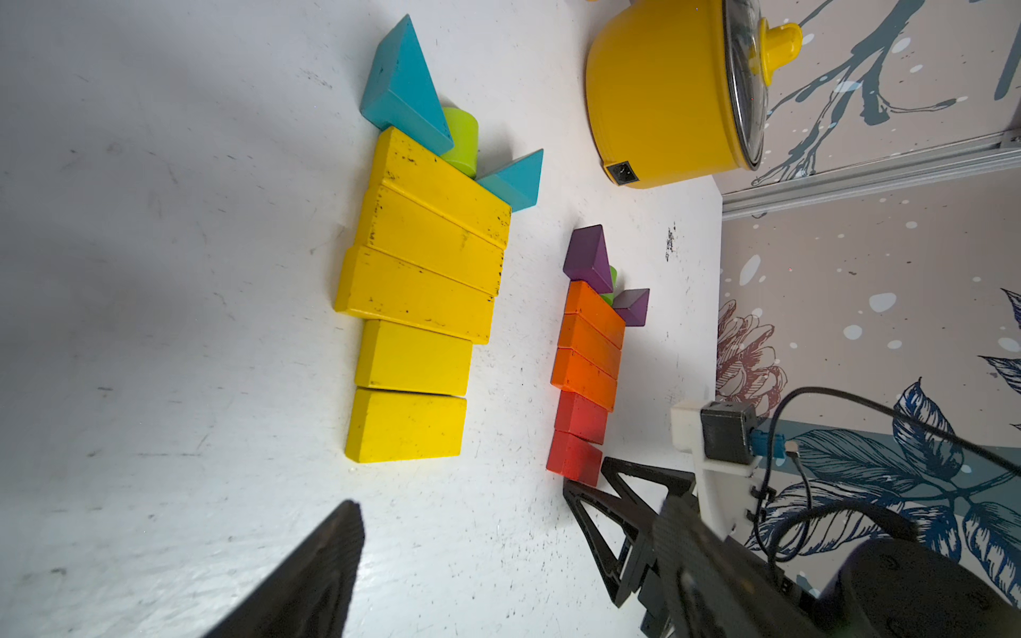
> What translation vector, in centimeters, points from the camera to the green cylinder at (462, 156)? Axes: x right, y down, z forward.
(-2.6, -8.5, 20.8)
